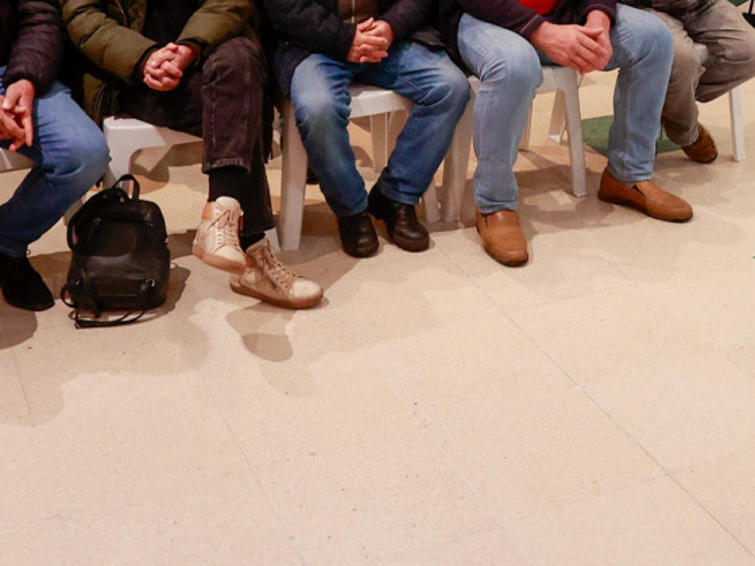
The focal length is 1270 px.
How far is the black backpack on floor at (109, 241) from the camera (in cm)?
284.8
